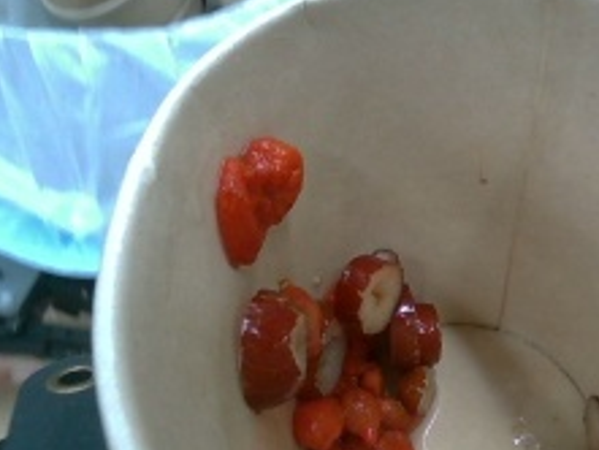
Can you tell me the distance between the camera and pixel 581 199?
0.315ft

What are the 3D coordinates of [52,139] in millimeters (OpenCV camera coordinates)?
(-94, -33, 245)

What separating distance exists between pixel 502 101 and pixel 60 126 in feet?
0.628

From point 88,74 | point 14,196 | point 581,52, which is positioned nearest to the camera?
point 581,52

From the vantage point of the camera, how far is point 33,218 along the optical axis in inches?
10.39

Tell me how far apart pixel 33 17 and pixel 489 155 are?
31.2 cm

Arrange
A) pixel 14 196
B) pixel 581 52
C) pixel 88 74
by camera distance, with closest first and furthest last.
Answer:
pixel 581 52 < pixel 88 74 < pixel 14 196

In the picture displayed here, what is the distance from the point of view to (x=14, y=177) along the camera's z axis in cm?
26.4

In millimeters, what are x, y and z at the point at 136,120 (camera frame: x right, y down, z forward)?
(-58, -38, 227)

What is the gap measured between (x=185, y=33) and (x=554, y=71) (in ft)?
0.516

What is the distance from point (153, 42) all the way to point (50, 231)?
3.77 inches

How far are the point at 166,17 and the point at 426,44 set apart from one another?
0.267 metres

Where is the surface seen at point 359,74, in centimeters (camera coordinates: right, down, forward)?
(1.0, -2.4, 9.3)

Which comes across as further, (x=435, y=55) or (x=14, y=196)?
(x=14, y=196)

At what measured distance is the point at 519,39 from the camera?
87mm

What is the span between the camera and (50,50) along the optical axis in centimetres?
22.7

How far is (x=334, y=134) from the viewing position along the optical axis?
0.317ft

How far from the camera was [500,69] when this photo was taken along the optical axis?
0.297 feet

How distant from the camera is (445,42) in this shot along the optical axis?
9.0cm

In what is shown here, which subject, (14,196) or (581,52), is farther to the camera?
(14,196)

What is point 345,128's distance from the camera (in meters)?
0.097
